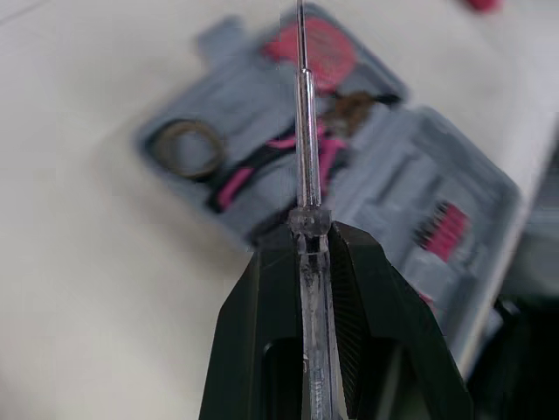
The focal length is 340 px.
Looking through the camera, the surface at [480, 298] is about 27 cm away.
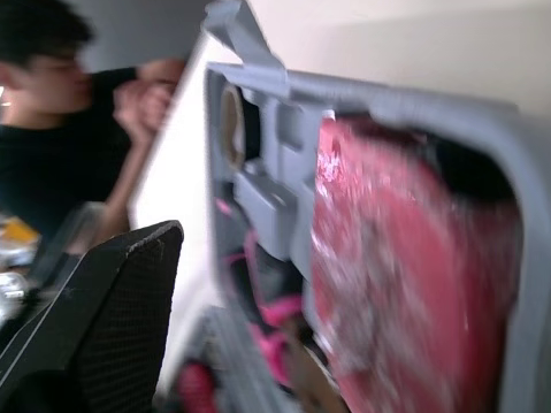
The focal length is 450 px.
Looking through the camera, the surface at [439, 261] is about 6 cm away.
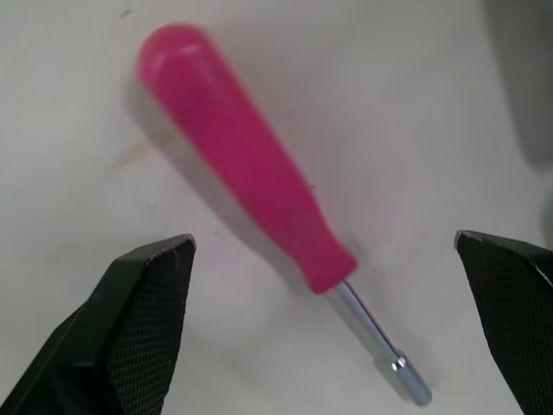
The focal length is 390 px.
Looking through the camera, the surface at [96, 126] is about 11 cm away.
